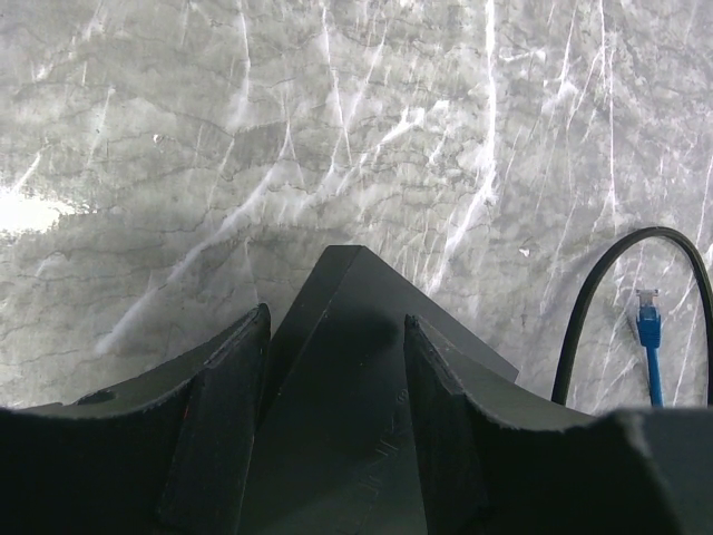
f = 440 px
Q1. Depth to pixel 332,31, please.
A: 113 mm
B: 165 mm
A1. B: 165 mm

Q2. How far away from the viewer does pixel 633,270 sit?
A: 697 mm
B: 287 mm
C: 447 mm
D: 184 mm
A2. B: 287 mm

Q3. Please tell me the depth of pixel 700,266 as seen from the camera.
A: 86 mm
B: 332 mm
C: 135 mm
D: 212 mm
A3. B: 332 mm

